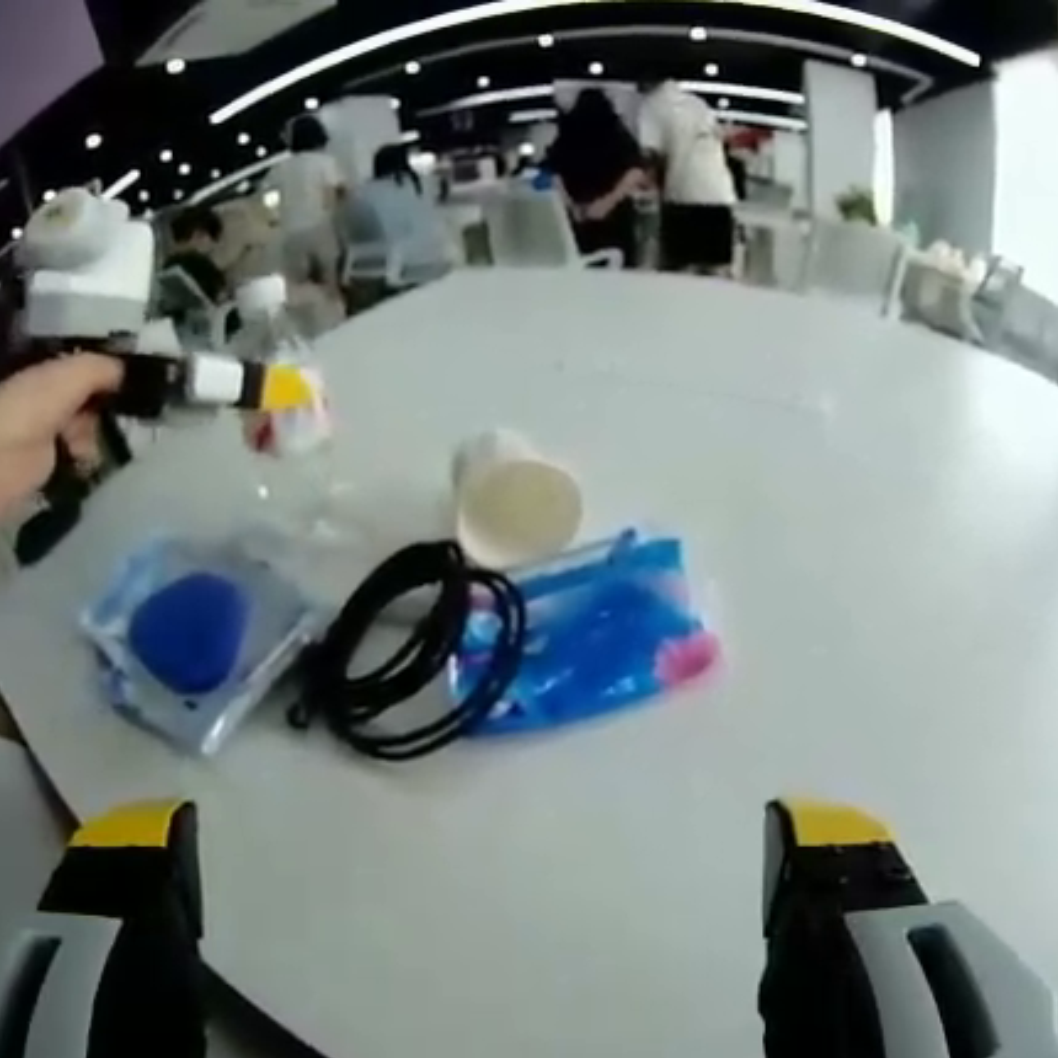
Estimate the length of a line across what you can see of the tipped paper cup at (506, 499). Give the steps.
Actual size ≈ 7.2 cm
Endpoints: (451, 499), (581, 499)
Size in pixels = 581 − 451 = 130 px
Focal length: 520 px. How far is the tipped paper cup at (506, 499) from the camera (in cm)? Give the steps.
Depth = focal length × actual size / size in pixels = 520 × 7.2 / 130 = 28.8 cm
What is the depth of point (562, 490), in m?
0.279
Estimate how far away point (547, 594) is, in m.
0.253
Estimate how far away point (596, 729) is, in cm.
22.0
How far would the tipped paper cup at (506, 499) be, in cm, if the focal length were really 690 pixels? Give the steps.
Depth = focal length × actual size / size in pixels = 690 × 7.2 / 130 = 38.2 cm
